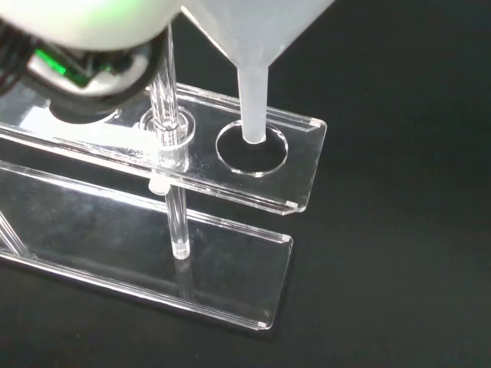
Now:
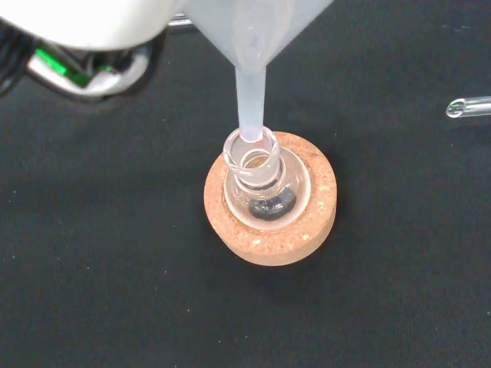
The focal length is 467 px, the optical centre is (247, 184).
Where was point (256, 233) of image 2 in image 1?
out of view
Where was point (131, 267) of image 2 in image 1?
out of view
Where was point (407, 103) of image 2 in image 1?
out of view
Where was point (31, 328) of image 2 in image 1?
out of view
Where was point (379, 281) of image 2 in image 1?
out of view
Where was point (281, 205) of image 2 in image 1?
out of view
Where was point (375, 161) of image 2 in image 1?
out of view
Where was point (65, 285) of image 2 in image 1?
out of view
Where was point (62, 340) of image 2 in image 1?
out of view
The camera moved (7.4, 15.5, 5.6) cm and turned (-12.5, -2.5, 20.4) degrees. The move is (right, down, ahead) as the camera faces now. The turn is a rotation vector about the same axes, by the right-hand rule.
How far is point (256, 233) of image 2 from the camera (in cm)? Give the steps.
Same point in image 1: out of view, so can't triangulate
Depth ~ 27.0 cm
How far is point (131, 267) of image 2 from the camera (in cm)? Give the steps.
Same point in image 1: out of view, so can't triangulate
Depth ~ 30.0 cm
